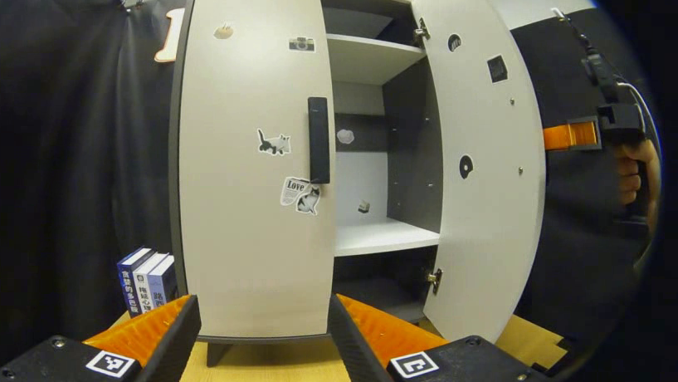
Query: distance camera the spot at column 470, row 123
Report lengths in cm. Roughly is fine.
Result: Roughly 41 cm.
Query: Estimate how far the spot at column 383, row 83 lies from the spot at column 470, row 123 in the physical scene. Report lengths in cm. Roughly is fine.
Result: Roughly 39 cm.
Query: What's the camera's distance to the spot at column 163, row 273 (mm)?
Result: Roughly 436 mm.
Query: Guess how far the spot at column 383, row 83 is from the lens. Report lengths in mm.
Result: Roughly 717 mm.
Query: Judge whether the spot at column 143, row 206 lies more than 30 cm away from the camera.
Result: Yep.
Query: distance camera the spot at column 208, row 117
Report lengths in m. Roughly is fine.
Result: Roughly 0.35 m.
